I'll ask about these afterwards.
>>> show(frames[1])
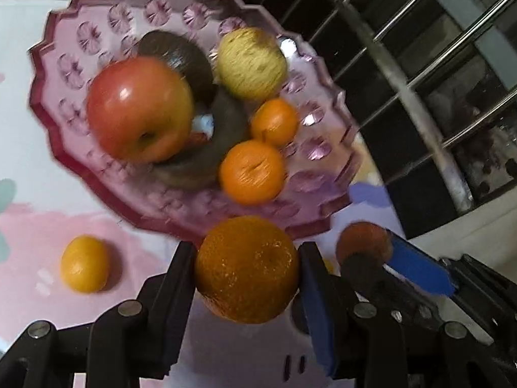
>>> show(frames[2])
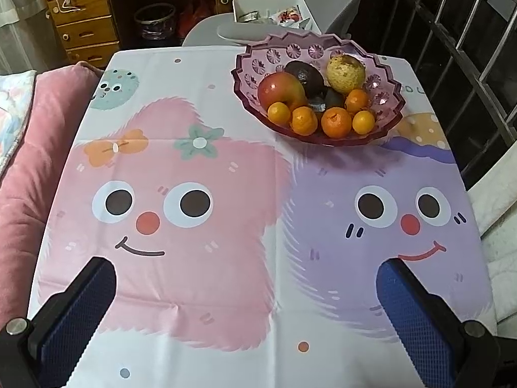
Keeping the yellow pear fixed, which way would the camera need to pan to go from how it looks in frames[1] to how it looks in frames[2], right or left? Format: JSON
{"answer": "left"}
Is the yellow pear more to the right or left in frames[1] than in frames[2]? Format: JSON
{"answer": "left"}
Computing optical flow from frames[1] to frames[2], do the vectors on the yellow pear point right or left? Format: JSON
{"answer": "right"}
